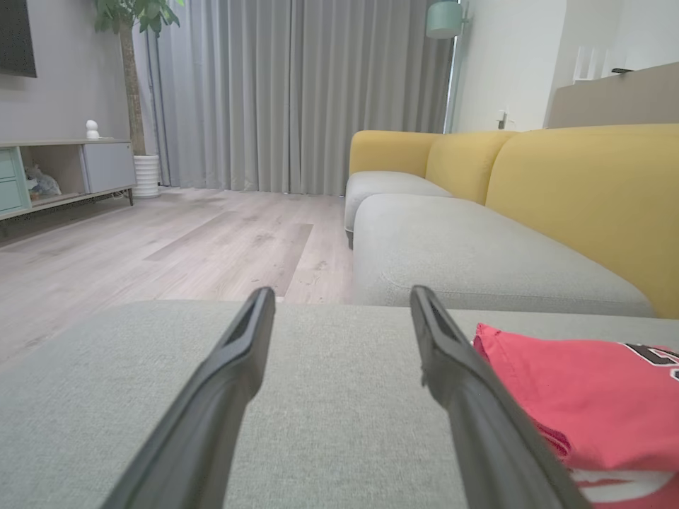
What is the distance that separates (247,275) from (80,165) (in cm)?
155.6

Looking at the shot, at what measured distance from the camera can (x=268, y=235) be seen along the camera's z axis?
6.927 ft

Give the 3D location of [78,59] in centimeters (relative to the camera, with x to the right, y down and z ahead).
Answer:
(-190.5, -142.9, 248.5)

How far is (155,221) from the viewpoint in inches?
89.19

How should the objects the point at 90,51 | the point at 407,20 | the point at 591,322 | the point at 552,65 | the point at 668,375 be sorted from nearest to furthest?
the point at 668,375 < the point at 591,322 < the point at 552,65 < the point at 90,51 < the point at 407,20

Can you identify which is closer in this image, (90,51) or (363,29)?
(90,51)

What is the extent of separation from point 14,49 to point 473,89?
118.41 inches

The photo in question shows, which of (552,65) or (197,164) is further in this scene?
(197,164)

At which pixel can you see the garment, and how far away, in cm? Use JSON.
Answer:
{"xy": [595, 396], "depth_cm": 23.8}

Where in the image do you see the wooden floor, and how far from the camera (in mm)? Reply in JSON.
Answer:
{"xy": [135, 247], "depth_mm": 1772}

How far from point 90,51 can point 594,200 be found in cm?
339.1

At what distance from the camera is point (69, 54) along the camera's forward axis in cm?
239.6

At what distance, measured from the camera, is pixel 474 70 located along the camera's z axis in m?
2.771

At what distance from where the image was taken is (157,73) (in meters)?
3.408

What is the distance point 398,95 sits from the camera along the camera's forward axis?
345.5cm

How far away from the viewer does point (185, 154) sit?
362.2 cm

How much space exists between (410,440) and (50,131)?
3008 mm

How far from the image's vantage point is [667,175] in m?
0.691

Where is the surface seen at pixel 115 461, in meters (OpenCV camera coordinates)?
(-0.147, 0.136, 0.215)
